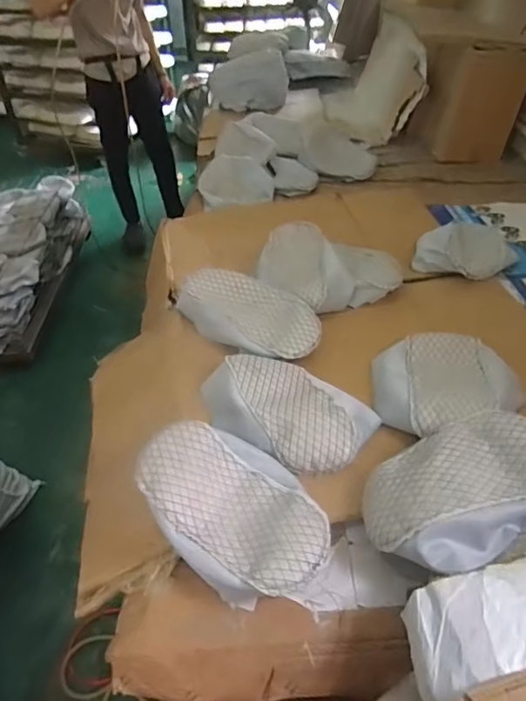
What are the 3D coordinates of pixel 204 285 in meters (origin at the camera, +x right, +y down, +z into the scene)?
(-0.126, -0.139, 1.102)

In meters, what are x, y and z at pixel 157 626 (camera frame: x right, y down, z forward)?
(-0.147, 0.385, 0.715)

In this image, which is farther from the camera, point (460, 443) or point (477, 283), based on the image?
point (477, 283)

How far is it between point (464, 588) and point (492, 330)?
0.67 meters

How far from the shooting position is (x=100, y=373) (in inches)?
44.47

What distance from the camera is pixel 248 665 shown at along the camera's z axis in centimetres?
69.0

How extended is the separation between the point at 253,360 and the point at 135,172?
199.8 cm

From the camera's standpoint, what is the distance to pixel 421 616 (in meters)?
0.62

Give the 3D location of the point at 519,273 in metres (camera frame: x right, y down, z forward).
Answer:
(0.642, -0.193, 1.283)

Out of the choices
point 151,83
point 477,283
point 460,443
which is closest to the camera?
point 460,443

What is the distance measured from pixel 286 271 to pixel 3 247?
1422 mm

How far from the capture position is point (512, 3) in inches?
72.09

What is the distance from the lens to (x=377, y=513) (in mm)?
729

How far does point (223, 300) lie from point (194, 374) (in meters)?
0.17

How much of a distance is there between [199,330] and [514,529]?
66.7 cm

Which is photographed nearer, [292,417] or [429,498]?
[429,498]

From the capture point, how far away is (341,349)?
1283mm

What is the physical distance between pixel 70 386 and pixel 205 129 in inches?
43.89

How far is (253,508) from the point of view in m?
0.77

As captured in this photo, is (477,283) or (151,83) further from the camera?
(151,83)

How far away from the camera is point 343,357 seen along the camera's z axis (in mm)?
1281

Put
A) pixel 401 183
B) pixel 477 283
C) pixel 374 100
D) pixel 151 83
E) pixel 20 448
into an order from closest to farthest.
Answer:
pixel 477 283 → pixel 401 183 → pixel 20 448 → pixel 374 100 → pixel 151 83

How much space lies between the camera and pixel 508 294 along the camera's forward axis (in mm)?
1140
